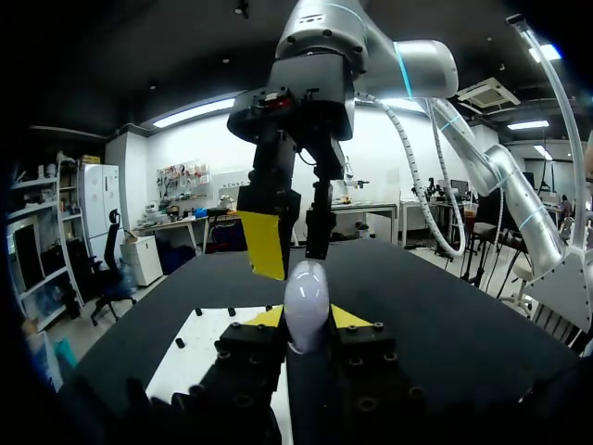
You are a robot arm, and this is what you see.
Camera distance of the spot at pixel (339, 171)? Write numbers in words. seven inches
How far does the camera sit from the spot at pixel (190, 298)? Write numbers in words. thirteen inches
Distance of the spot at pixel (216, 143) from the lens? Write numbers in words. one hundred nine inches
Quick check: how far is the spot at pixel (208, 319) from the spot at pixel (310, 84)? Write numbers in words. thirteen inches
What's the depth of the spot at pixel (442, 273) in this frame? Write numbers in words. fourteen inches
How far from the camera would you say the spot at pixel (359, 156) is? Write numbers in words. one hundred eighteen inches
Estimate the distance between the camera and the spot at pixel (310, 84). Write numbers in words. four inches
